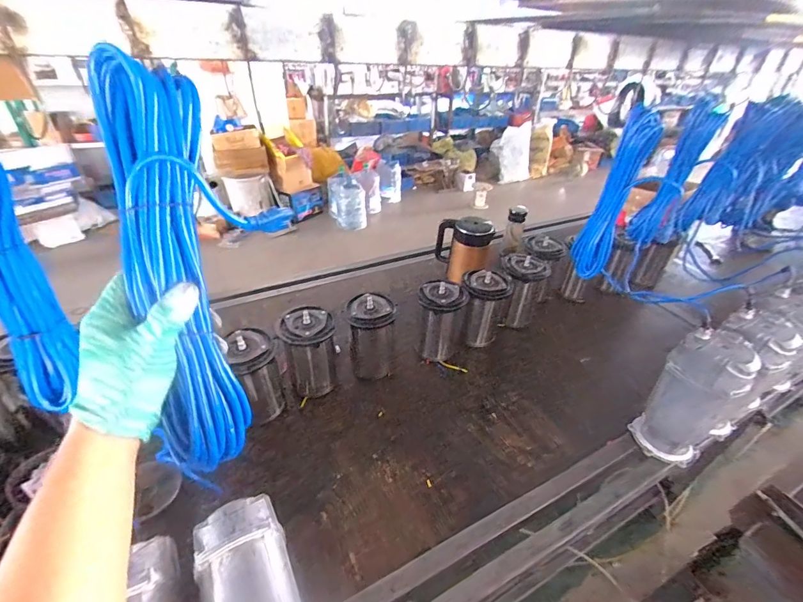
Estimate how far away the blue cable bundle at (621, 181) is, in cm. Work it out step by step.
Opposite edges: (653, 107), (579, 277)
Actual size ≈ 43.2 cm
Size in pixels = √((653 − 579)² + (277 − 107)²) = 185 px
Focal length ≈ 370 px
Depth = focal length × actual size / size in pixels = 370 × 43.2 / 185 = 86.4 cm
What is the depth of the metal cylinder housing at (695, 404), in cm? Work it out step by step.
Opposite edges: (734, 333), (662, 460)
Actual size ≈ 31.2 cm
Size in pixels = √((734 − 662)² + (460 − 333)²) = 146 px
Depth = focal length × actual size / size in pixels = 370 × 31.2 / 146 = 79.1 cm
